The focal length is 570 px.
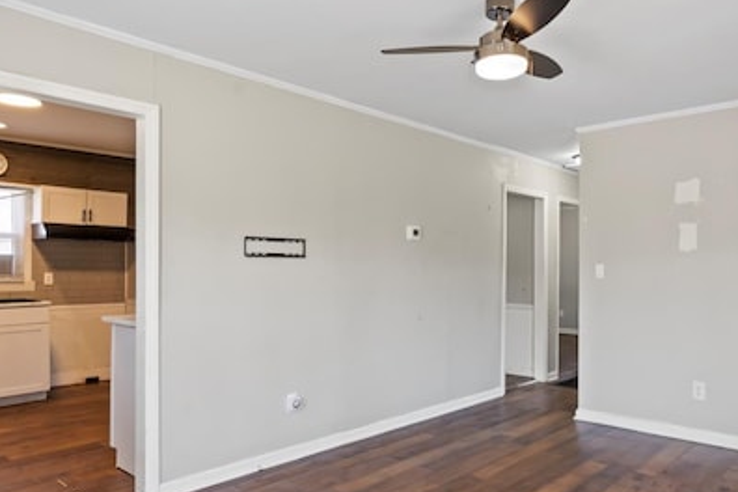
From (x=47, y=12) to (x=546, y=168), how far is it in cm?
469

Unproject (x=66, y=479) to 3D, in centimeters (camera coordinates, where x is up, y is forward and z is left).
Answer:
(-139, 366, 177)

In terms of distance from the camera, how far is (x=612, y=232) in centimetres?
450

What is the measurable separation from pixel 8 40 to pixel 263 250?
1.64m

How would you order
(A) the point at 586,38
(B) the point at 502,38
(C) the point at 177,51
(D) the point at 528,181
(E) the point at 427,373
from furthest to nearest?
1. (D) the point at 528,181
2. (E) the point at 427,373
3. (C) the point at 177,51
4. (A) the point at 586,38
5. (B) the point at 502,38

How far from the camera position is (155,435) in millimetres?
3301

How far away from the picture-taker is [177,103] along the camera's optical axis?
3.44 meters

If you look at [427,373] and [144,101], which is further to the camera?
[427,373]

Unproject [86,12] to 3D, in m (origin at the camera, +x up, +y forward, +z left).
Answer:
(1.11, 2.96, 1.32)

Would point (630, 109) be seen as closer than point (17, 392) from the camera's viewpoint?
Yes

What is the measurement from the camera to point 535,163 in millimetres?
5955

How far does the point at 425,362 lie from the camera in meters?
4.83

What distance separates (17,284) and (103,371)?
1243 millimetres

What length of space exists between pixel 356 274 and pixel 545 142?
227 cm

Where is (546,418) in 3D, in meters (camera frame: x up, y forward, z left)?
(-1.47, 4.70, -1.52)

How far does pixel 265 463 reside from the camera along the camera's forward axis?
3.75 metres

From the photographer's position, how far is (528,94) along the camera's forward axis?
3.83m

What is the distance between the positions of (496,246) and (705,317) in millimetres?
2047

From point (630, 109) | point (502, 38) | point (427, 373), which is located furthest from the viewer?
point (427, 373)

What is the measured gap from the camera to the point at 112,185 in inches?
269

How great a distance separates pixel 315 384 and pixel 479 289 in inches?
77.9

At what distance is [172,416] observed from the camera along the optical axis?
133 inches

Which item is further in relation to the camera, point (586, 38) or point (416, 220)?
point (416, 220)
